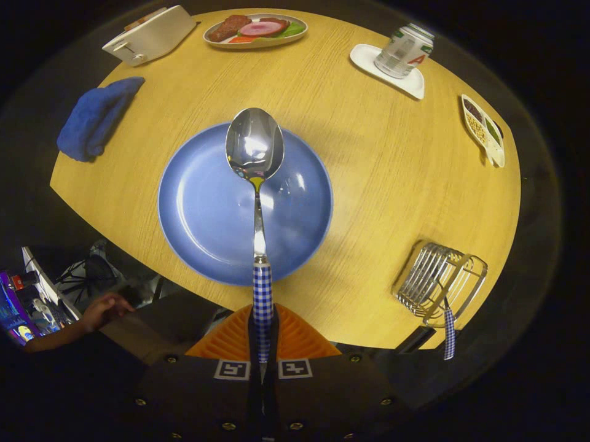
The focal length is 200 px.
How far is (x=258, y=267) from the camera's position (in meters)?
0.120

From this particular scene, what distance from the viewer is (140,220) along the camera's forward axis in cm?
22.4

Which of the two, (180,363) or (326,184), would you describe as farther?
(326,184)

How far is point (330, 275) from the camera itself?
9.36 inches

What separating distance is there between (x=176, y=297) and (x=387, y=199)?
1.707 feet

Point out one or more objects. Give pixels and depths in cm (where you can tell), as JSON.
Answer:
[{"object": "can", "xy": [404, 50]}, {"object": "spoon", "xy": [255, 153], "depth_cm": 13.2}, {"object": "toaster", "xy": [150, 35]}, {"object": "small divided dish", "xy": [482, 130]}, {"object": "blue plate", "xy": [193, 209], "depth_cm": 21.2}, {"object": "wire cutlery holder", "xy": [436, 279]}]

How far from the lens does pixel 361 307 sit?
24.5 cm

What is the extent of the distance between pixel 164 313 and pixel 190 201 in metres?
0.318

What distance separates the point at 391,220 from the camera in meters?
0.230

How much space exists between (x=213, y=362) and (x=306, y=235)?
0.168m

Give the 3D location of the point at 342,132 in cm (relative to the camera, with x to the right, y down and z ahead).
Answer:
(6.0, -12.1, 21.7)

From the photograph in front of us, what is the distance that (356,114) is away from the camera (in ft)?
0.703

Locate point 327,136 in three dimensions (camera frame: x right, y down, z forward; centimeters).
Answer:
(4.2, -11.4, 21.7)

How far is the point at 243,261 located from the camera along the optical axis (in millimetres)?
221

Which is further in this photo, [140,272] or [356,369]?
[140,272]

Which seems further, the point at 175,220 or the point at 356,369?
the point at 175,220

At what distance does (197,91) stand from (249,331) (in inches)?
12.86

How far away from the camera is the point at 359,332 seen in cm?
25.1
